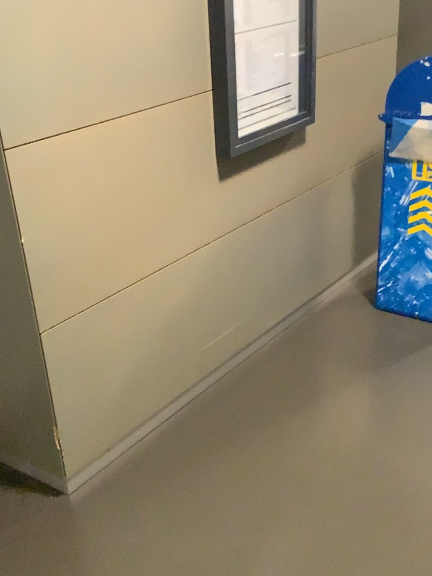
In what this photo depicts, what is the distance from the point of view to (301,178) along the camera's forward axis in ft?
8.99

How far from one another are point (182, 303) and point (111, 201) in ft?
1.71

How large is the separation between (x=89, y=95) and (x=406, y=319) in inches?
70.2

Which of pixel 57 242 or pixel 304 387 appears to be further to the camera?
pixel 304 387

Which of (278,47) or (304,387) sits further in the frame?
(304,387)

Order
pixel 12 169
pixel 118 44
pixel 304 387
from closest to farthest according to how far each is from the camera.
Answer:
pixel 12 169
pixel 118 44
pixel 304 387

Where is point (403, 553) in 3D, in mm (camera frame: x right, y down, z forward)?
(498, 705, 1841)

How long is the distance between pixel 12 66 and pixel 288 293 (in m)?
1.61

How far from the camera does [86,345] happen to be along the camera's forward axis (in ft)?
6.54

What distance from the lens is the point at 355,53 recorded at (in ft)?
9.34

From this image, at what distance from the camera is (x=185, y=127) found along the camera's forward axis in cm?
213

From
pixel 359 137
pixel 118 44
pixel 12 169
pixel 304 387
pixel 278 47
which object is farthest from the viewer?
pixel 359 137

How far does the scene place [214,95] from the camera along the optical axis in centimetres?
219

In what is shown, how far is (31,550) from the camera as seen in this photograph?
189 centimetres

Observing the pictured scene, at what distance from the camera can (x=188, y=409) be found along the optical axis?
2.45 metres

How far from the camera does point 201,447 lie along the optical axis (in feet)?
7.44

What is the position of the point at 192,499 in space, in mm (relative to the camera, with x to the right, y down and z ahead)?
(-72, 633, 2052)

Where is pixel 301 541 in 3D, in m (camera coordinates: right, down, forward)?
(0.23, 0.69, 1.89)

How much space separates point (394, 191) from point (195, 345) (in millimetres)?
1065

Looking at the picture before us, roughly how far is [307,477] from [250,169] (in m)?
1.07

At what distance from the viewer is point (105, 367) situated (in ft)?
6.86

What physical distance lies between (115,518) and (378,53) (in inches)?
88.0
